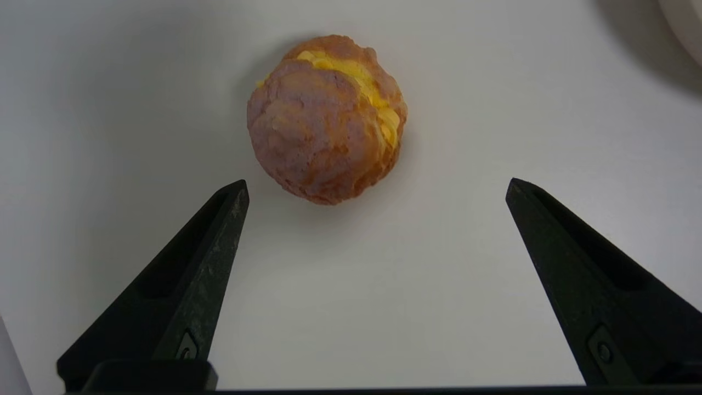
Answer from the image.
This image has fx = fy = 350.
The segment joining the bun at [327, 119] and pixel [194, 116] has a length of 4.5in.
The segment joining pixel [431, 371] and pixel [567, 234] has a length of 6.7in.
The segment joining pixel [205, 109] and pixel [291, 170] has a length of 3.8in.
The segment joining pixel [215, 119] and pixel [156, 31] has a length of 2.5in.
The bun at [327, 119] sits 5.6in from the camera.
Pixel [215, 119] has a depth from the camera of 8.5in.
